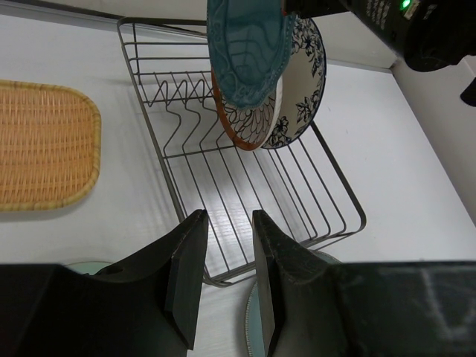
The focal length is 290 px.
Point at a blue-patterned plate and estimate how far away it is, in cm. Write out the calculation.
Location: (305, 74)
Edge pixels: (286, 145), (317, 26)
Span in pixels = sqrt((317 - 286)^2 + (145 - 26)^2) = 123 px
True span: about 16.4 cm
Depth = focal length * true span / span in pixels = 290 * 16.4 / 123 = 38.7 cm
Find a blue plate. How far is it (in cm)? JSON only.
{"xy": [248, 31], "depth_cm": 34.8}
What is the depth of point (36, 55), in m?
0.463
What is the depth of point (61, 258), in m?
0.352
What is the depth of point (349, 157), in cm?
61.6
